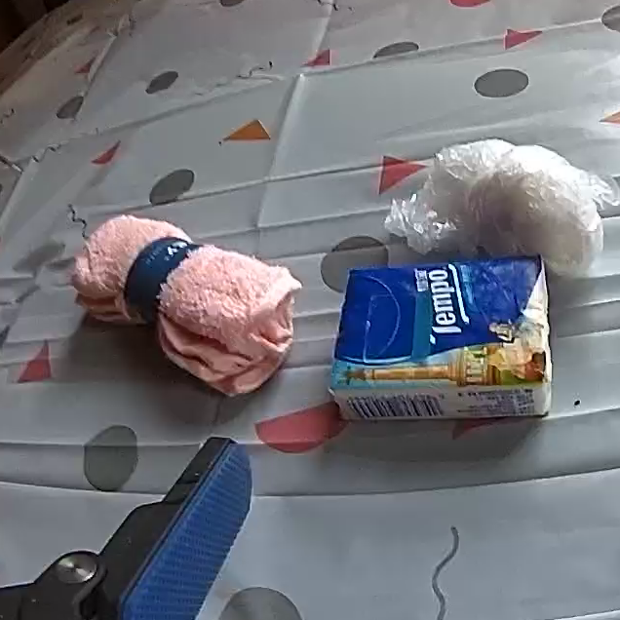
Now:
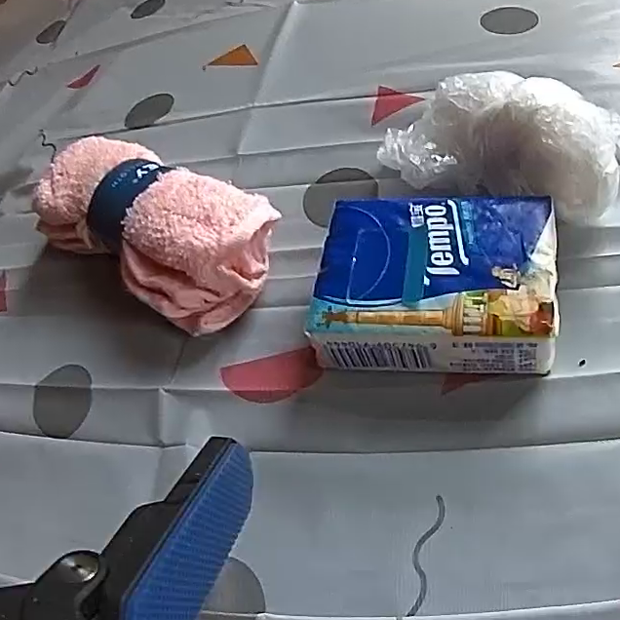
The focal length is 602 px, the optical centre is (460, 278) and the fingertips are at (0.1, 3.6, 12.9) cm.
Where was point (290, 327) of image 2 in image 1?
[315, 384]
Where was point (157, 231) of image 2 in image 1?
[191, 305]
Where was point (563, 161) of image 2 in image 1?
[550, 222]
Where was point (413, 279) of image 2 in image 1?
[421, 338]
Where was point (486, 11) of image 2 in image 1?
[480, 74]
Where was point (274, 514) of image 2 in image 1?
[305, 546]
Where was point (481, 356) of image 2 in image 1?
[484, 402]
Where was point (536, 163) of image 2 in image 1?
[526, 225]
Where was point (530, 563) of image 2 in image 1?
[537, 582]
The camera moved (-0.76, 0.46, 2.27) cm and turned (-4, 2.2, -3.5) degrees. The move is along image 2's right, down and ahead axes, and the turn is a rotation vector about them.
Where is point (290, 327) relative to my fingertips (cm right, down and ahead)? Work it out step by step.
Same point in image 1: (315, 384)
Lens distortion: small
Without the rotation = (315, 384) rotated by (4, -2.2, 3.5) degrees = (287, 332)
Parallax in y = 332 - 327 = 5 px, too small to triangulate
Depth by eye ~ 19.9 cm
Right of the camera ~ -5.8 cm
Down from the camera ~ 1.6 cm
From the fingertips = (right, down, depth) - fingertips = (-5.8, 1.6, 19.9) - (0.1, 3.6, 12.9) = (-5.9, -2.0, 7.0) cm
Is that point where the fingertips would close? no
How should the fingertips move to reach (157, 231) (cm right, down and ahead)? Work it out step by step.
Same point in image 1: (191, 305)
Lens distortion: too large to triangulate
Depth by eye ~ 18.5 cm
Right of the camera ~ -10.2 cm
Down from the camera ~ -1.6 cm
From the fingertips = (right, down, depth) - fingertips = (-10.2, -1.6, 18.5) - (0.1, 3.6, 12.9) = (-10.3, -5.2, 5.6) cm
Is that point where the fingertips would close? no
